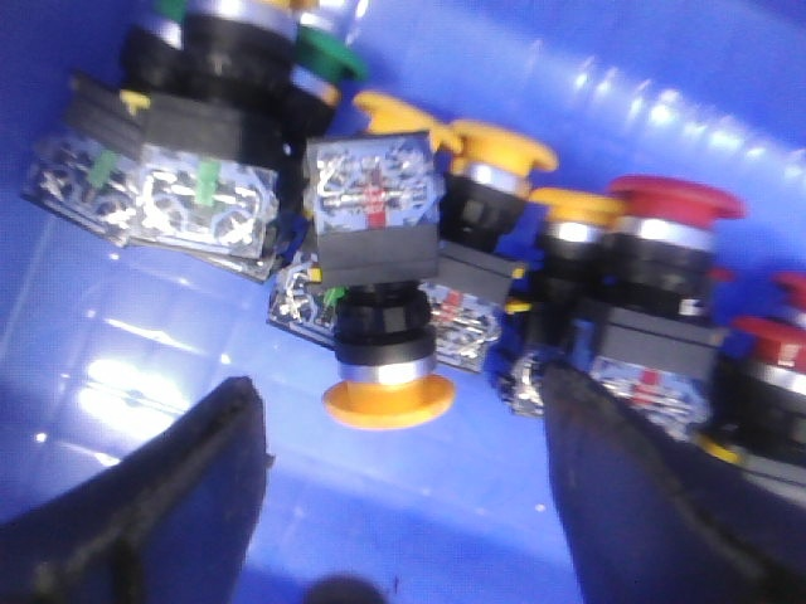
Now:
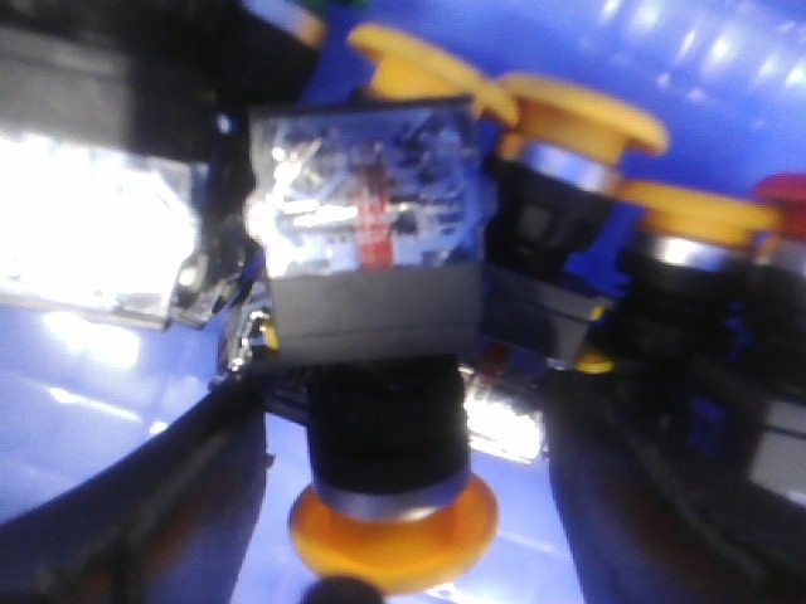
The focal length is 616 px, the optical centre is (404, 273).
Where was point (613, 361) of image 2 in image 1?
[530, 304]
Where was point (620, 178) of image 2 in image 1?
[529, 186]
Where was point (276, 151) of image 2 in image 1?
[319, 163]
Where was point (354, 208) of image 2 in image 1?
[364, 193]
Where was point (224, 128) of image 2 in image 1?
[287, 152]
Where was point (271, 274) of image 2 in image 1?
[317, 232]
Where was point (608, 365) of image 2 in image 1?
[527, 306]
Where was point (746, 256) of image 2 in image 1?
[606, 229]
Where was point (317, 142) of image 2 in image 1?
[343, 157]
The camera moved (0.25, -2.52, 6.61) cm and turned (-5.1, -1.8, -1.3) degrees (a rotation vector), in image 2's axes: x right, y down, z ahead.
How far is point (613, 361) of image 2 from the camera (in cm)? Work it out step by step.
Same point in image 1: (530, 304)
Lens distortion: small
With the camera's turn undone = (530, 304) rotated by (5.1, 1.8, 1.3) degrees = (550, 252)
Parallax in y = 252 − 361 = -109 px
Pixels from centre = 252 − 273 = -21 px
Depth = (focal length × move down − pixels from centre × move ahead) / parallax = (616 × (-2.52) − (-21) × 6.61) / (-109) = (-1552.32 − (-138.81)) / (-109) = -1413.51 / (-109) = 13.0 cm
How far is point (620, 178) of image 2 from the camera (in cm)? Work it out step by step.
Same point in image 1: (529, 186)
Lens distortion: small
With the camera's turn undone = (529, 186) rotated by (5.1, 1.8, 1.3) degrees = (554, 132)
Parallax in x = 554 − 620 = -66 px
Pixels from centre = 554 − 404 = 150 px
Depth = (focal length × move right − pixels from centre × move ahead) / parallax = (616 × 0.25 − 150 × 6.61) / (-66) = (154 − 991.5) / (-66) = -837.5 / (-66) = 12.7 cm
